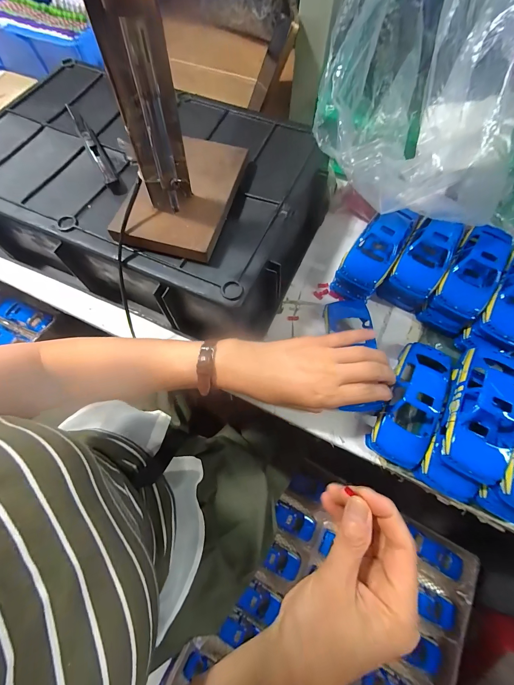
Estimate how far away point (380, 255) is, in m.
0.317
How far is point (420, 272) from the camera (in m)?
0.310
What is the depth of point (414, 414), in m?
0.270
